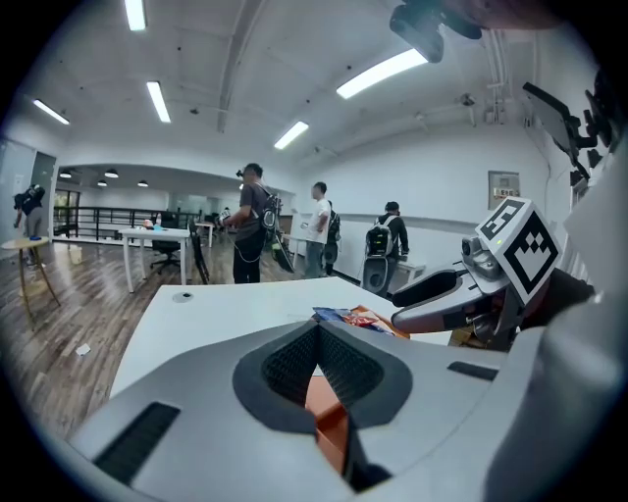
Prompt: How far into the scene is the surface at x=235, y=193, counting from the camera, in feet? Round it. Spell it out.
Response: Fifteen feet

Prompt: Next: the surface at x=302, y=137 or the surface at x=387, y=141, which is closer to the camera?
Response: The surface at x=387, y=141

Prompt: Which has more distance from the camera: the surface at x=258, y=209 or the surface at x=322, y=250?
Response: The surface at x=322, y=250

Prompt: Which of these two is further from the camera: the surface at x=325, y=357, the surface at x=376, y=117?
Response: The surface at x=376, y=117

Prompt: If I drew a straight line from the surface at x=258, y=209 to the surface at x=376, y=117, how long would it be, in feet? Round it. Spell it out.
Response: Nine feet

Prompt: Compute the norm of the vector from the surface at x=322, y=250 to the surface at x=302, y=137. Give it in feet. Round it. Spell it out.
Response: Ten feet

